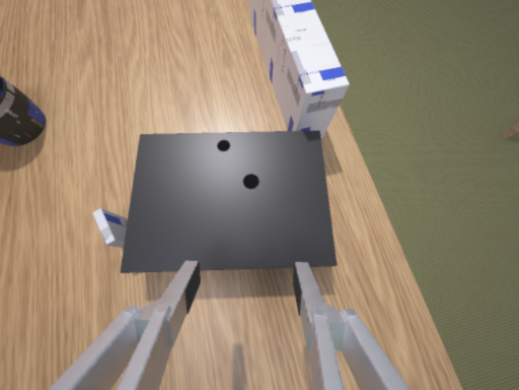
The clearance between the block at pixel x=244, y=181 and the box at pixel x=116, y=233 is 9 millimetres.
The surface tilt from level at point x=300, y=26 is 0°.
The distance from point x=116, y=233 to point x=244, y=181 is 151 millimetres.
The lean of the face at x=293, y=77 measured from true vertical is 0°.
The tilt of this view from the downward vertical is 18°.
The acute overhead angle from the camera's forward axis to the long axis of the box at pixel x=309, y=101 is 16°.
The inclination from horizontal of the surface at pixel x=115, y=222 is 90°.
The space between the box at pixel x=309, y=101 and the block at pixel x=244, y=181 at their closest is 11 millimetres.
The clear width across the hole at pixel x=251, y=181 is 19 millimetres.
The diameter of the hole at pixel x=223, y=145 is 16 millimetres.
